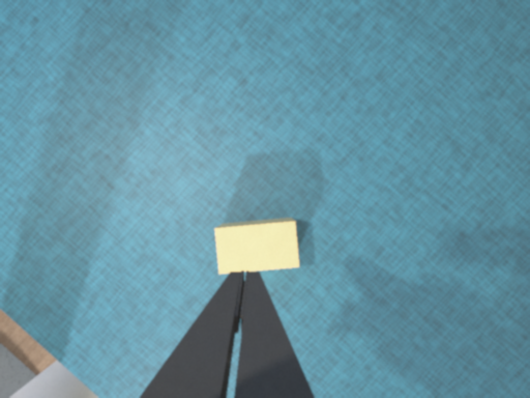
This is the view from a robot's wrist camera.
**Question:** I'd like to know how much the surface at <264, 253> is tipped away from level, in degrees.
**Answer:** 0 deg

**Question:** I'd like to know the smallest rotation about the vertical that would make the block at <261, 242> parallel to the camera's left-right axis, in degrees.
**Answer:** 5 deg

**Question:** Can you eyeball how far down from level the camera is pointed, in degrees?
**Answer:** 89 deg

